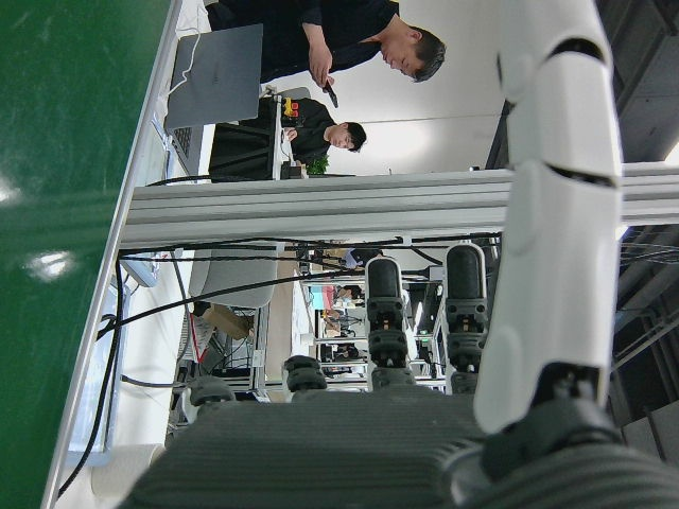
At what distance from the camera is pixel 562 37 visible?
0.269ft

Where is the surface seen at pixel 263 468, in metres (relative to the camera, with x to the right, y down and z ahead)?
(-0.010, 0.028, 0.065)

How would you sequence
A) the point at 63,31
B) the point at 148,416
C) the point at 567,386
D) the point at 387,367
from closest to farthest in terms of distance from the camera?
1. the point at 567,386
2. the point at 387,367
3. the point at 63,31
4. the point at 148,416

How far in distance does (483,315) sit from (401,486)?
171 millimetres

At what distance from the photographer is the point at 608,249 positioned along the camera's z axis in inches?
2.64

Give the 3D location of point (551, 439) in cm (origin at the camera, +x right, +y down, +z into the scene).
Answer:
(2.7, 2.3, 6.3)

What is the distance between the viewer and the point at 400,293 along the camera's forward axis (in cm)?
24.7

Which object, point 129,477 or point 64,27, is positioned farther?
point 129,477

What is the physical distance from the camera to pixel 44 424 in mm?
234

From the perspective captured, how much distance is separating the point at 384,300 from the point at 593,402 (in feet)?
0.581

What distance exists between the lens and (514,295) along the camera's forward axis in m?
0.071

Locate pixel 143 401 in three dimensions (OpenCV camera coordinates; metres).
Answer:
(-0.373, 0.271, 0.930)

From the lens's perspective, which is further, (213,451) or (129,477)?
(129,477)

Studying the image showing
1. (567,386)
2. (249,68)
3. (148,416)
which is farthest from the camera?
(249,68)

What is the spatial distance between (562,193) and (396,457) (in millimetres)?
45

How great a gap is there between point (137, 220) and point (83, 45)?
219mm

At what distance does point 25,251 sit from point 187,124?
3.020 feet

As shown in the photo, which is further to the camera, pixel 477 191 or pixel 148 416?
pixel 148 416

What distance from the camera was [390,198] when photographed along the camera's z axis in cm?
47.5

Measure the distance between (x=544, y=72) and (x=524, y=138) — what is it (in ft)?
0.033

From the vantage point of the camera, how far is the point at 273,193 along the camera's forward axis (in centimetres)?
48.5

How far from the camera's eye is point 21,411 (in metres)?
0.219

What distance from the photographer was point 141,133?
0.365 meters
